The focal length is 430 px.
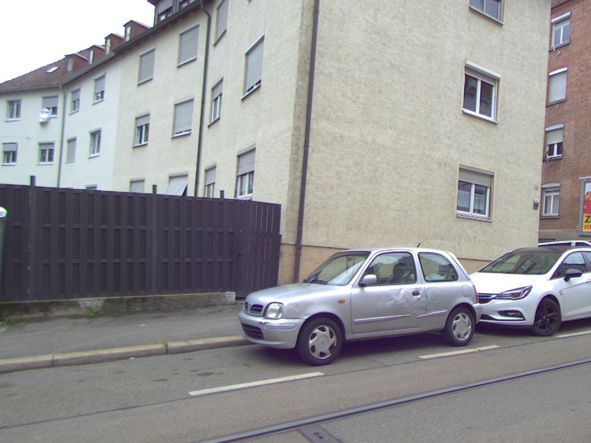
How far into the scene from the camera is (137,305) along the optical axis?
25.8 ft

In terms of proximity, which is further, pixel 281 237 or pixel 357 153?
pixel 357 153

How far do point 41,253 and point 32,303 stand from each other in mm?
785

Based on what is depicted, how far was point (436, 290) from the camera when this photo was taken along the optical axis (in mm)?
5946

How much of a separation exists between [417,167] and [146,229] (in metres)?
6.70

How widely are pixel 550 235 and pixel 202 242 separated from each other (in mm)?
22230

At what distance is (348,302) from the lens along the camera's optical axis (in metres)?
5.30

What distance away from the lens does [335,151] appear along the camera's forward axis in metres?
9.79

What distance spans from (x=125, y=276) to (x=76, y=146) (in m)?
20.2

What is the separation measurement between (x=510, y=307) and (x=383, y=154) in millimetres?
4878

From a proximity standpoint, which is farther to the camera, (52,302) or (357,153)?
(357,153)

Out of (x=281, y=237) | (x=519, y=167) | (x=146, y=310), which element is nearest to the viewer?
(x=146, y=310)

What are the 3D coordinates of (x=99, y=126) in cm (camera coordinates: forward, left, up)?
(2303, 999, 465)

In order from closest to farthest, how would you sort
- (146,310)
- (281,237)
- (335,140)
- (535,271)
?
(535,271) → (146,310) → (281,237) → (335,140)

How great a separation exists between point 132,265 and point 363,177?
534 cm

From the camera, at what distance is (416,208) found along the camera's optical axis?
35.7 ft

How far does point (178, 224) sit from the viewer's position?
831 centimetres

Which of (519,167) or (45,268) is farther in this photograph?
(519,167)

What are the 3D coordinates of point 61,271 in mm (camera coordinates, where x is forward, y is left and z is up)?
(7477, 3907, -817)

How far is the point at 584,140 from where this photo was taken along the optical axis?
2230cm

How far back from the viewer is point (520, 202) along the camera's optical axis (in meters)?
12.9

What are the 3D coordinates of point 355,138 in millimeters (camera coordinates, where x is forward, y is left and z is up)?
(10075, -1409, 1855)

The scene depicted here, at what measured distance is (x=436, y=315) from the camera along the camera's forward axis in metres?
5.97
